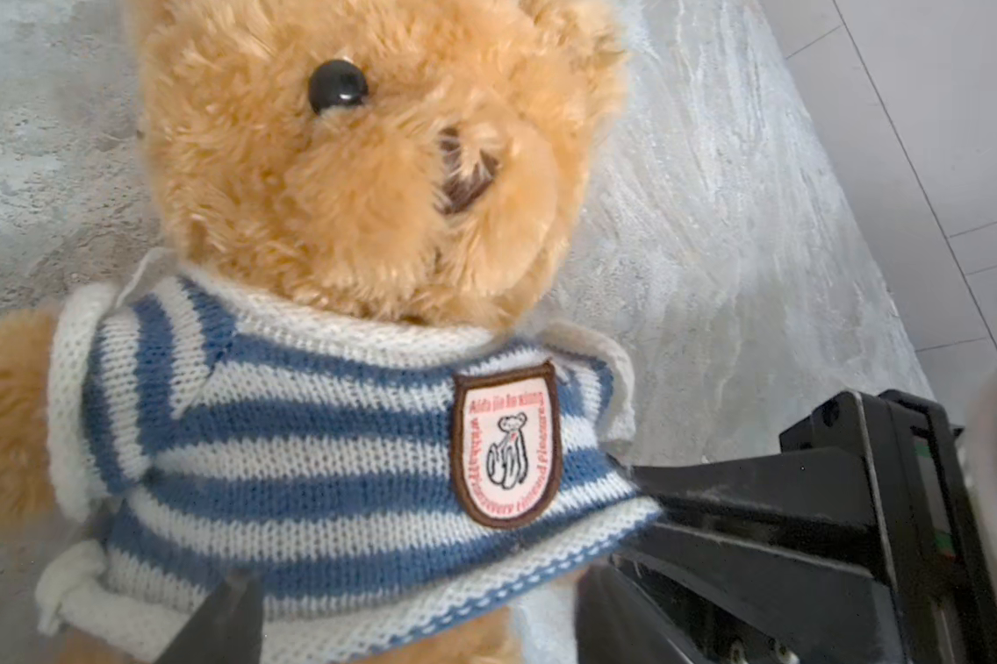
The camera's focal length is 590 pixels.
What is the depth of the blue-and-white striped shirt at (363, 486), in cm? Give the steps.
True size: about 14.5 cm
Edges: (50, 451), (648, 518)
Size in pixels = sqrt((648 - 50)^2 + (518 - 451)^2) = 602 px
Depth = focal length * true size / size in pixels = 590 * 14.5 / 602 = 14.2 cm
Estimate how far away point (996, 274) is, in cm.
57.8
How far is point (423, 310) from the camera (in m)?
0.14
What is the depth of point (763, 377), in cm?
42.3
